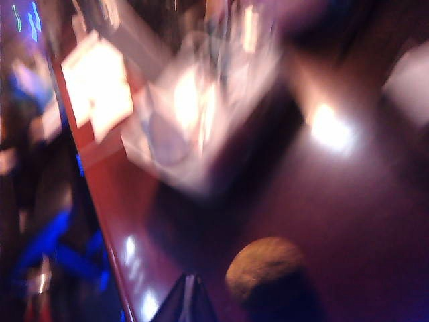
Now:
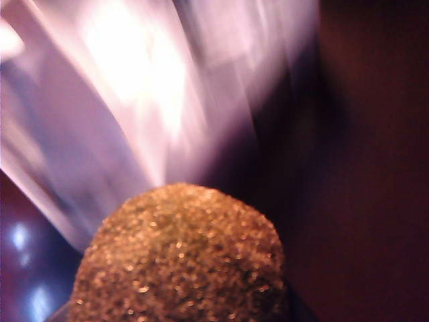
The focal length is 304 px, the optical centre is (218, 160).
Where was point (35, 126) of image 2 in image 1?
[156, 143]
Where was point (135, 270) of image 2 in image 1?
moved
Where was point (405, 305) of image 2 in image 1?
[332, 213]
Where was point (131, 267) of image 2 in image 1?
moved
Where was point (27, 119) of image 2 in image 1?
[153, 141]
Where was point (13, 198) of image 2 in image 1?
[142, 187]
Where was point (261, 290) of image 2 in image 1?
on the gripper
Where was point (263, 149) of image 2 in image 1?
[266, 147]
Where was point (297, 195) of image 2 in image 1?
[282, 168]
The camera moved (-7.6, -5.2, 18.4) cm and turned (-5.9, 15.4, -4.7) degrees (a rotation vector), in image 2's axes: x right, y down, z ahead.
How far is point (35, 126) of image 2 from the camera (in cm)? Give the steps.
In image 1: (156, 143)
Lens distortion: small
With the camera's turn undone = (156, 143) rotated by (5.9, -15.4, 4.7) degrees = (65, 99)
Disparity in x = 65 − 35 = 30 px
Pixels from centre = 65 − 218 = -153 px
Depth = (focal length × move right − pixels from centre × move ahead) ÷ disparity = (304 × (-7.6) − (-153) × 18.4) ÷ 30 = (-2310.4 − (-2815.2)) ÷ 30 = 504.8 ÷ 30 = 16.8 cm
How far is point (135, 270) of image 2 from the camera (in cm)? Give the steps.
In image 1: it moved, so can't triangulate
Depth by eye ≈ 7.2 cm
